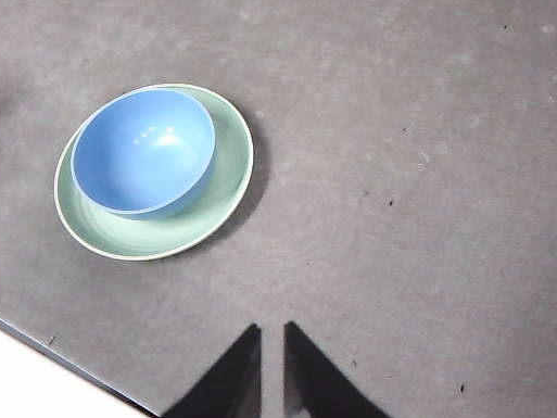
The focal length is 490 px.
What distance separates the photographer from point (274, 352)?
40.3 cm

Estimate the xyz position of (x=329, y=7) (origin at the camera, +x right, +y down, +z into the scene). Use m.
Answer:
(0.058, -0.232, 0.572)

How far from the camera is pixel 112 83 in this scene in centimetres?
56.5

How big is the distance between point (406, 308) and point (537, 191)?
0.160 meters

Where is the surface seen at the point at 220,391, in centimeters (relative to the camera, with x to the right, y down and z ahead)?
(-1.0, 3.3, 8.7)

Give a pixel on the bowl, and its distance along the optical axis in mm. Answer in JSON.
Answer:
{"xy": [143, 151], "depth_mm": 492}

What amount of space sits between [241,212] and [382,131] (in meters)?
0.160

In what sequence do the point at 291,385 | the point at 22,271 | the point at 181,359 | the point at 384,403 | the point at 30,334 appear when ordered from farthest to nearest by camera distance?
1. the point at 22,271
2. the point at 30,334
3. the point at 181,359
4. the point at 384,403
5. the point at 291,385

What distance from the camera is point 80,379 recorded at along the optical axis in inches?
16.40

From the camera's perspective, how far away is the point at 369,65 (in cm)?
52.5

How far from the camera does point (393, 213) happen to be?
44.5cm

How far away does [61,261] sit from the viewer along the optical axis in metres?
0.469

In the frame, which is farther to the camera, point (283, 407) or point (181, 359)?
point (181, 359)

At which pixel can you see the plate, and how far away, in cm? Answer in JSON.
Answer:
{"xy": [230, 171], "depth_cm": 47.5}

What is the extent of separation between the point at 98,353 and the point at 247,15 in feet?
1.334

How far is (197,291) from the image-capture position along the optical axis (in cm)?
43.6

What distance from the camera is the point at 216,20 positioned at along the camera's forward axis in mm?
588

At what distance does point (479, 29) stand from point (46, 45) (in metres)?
0.504

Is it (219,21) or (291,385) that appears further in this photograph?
(219,21)
